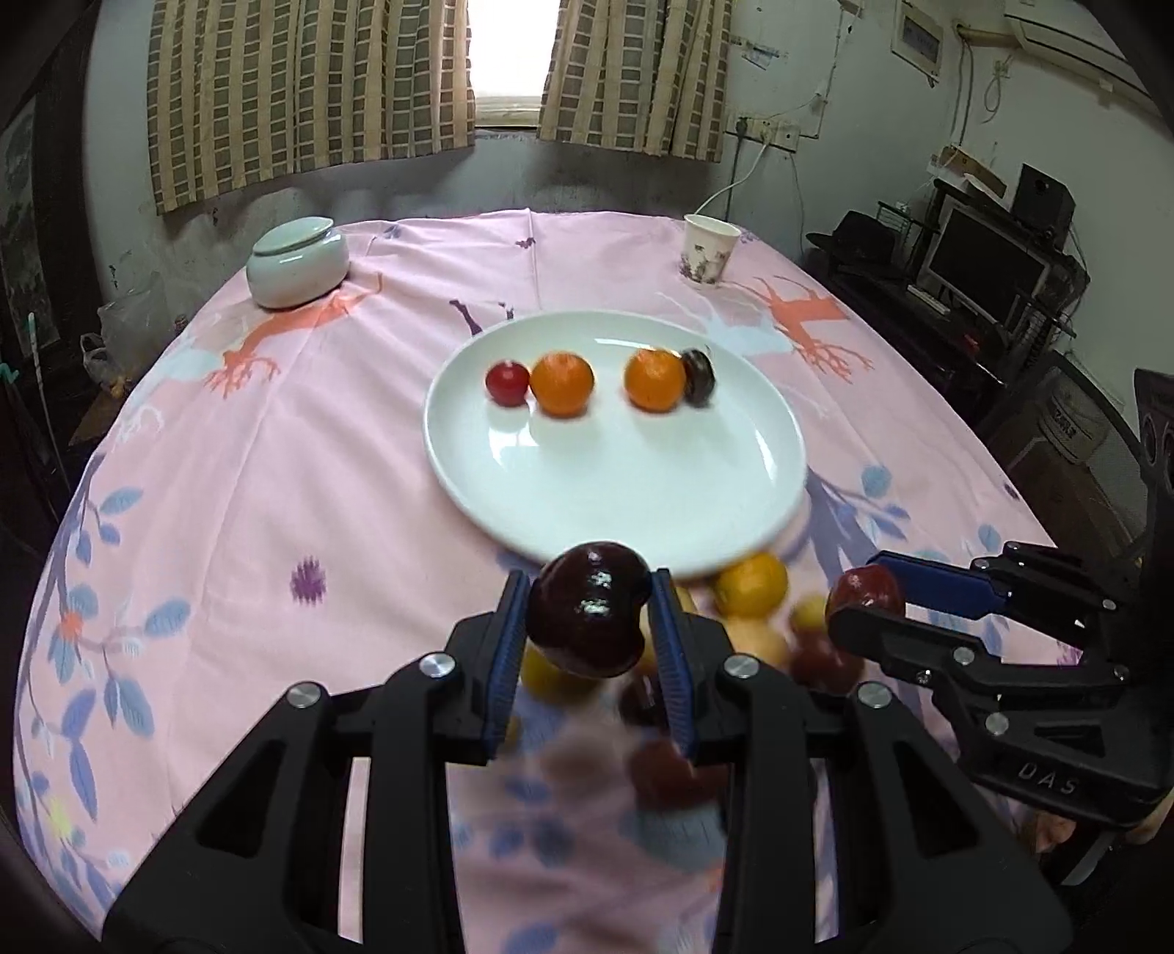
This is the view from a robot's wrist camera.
Q1. Would the dark purple plum fit inside a box that only just holds the pale lidded ceramic jar?
(A) yes
(B) no
A1. A

Q2. To slide the dark purple plum away from the pale lidded ceramic jar, which way should I push it, left or right, from the camera's view?
(A) left
(B) right
A2. B

Q3. After swapping the pale lidded ceramic jar with the paper cup, is the pale lidded ceramic jar on the left or right side of the paper cup, as seen by the camera?
(A) left
(B) right
A3. B

Q4. Suppose a leash fixed at the camera lets a toy go as far as the dark purple plum at most. Could the toy get to the pale lidded ceramic jar?
(A) no
(B) yes
A4. A

Q5. Claim one says the pale lidded ceramic jar is the smaller object; claim two says the dark purple plum is the smaller object. Which is wrong, claim two or claim one?
(A) claim two
(B) claim one
A5. B

